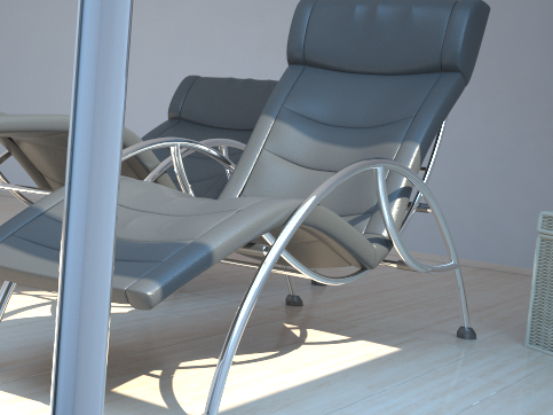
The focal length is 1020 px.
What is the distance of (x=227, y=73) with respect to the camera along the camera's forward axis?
6.97m

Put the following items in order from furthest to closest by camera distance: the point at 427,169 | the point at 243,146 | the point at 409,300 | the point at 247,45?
the point at 247,45, the point at 409,300, the point at 243,146, the point at 427,169

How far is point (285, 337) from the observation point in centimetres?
358

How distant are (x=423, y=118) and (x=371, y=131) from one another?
0.20 metres

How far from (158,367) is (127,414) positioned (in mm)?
498

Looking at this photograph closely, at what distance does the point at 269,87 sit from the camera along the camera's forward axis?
15.5 ft

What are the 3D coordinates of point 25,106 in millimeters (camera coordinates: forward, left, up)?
(7956, 1968, 795)

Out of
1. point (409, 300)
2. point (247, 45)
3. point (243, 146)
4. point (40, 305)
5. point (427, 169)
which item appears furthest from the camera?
point (247, 45)

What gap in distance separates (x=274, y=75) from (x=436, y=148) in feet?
11.0

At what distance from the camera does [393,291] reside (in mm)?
4857

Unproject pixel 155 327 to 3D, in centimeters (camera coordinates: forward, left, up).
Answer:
(356, 43, -42)

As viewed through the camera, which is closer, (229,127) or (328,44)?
(328,44)

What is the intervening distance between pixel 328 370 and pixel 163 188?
76 cm

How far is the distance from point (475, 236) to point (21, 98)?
386 cm

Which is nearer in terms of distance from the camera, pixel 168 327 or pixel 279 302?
pixel 168 327

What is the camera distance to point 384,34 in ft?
12.2

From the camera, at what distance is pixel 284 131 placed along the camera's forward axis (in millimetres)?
3681

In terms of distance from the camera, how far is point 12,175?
26.4 ft

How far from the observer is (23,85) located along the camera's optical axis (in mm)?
7958

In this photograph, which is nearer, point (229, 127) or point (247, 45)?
point (229, 127)

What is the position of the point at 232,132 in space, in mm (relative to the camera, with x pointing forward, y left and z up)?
(4694, 201, 346)

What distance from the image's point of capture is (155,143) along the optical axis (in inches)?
130

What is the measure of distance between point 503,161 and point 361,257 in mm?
3126
